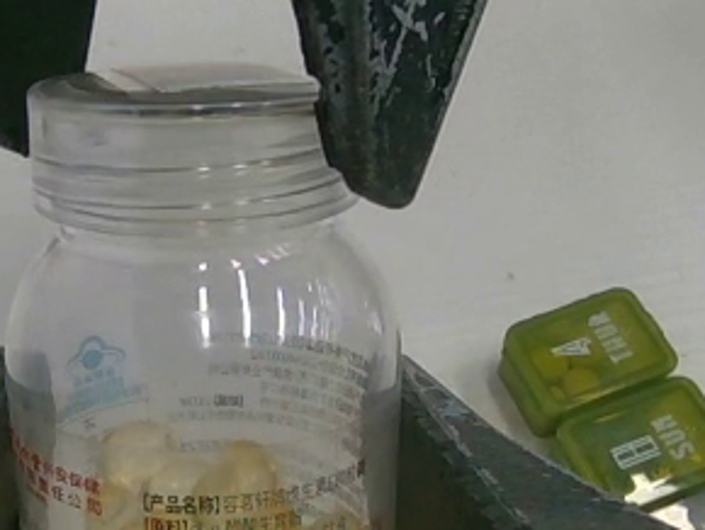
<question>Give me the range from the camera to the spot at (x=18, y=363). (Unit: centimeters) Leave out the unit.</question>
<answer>11.1</answer>
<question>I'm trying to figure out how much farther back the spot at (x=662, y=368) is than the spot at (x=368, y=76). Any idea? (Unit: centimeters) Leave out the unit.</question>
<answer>17.4</answer>
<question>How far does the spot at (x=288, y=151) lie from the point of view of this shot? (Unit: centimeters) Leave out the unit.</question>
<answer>10.0</answer>
